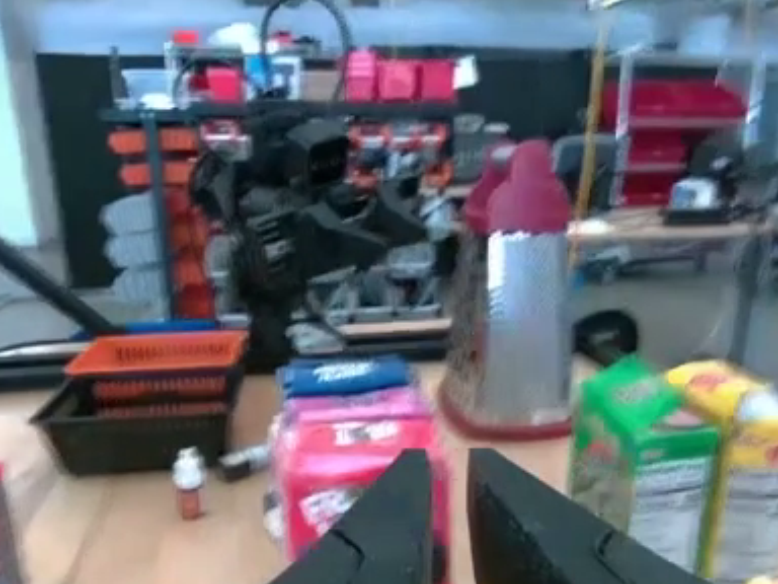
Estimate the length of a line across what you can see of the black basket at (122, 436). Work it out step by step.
Real size ≈ 13.8 cm
Opposite edges: (41, 429), (228, 420)
Size in pixels = √((228 - 41)² + (429 - 420)²) = 187 px
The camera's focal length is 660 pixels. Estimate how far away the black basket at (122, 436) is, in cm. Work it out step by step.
Depth = focal length · real size / size in pixels = 660 · 13.8 / 187 = 48.7 cm
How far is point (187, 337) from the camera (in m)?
0.70
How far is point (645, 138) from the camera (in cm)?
494.7
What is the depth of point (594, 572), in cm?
6.3
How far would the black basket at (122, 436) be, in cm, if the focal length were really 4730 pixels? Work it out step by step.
Depth = focal length · real size / size in pixels = 4730 · 13.8 / 187 = 349.1 cm
